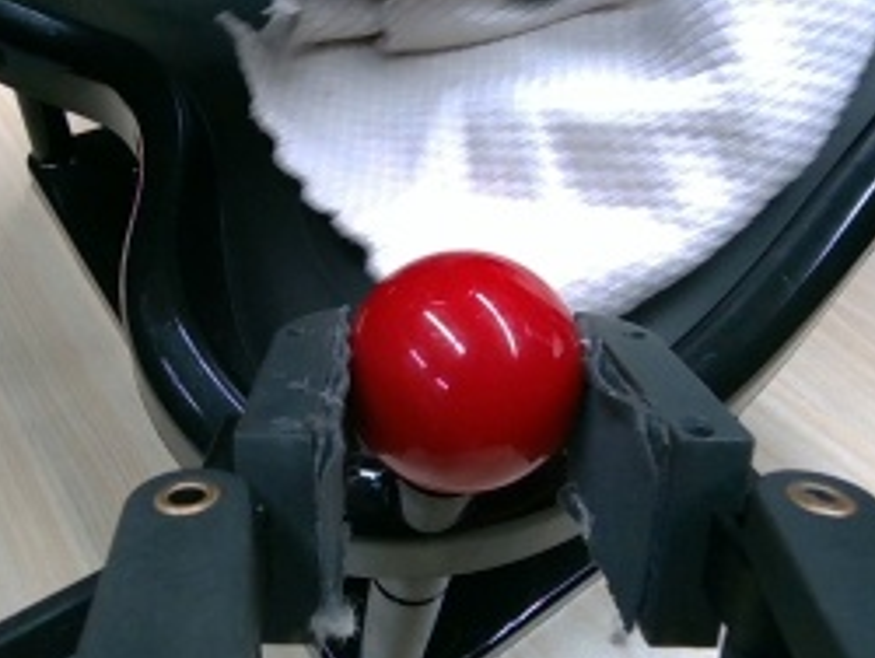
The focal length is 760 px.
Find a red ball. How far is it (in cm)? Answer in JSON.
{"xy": [463, 369], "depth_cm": 8.3}
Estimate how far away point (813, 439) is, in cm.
27.1
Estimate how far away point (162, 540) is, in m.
0.062
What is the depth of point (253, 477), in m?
0.072
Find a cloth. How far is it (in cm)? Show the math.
Pixel: (600, 106)
Endpoints: (253, 112), (841, 112)
Span in pixels = 841 - 253 = 588 px
True span ≈ 11.9 cm
Distance = focal length * true span / span in pixels = 760 * 11.9 / 588 = 15.4 cm
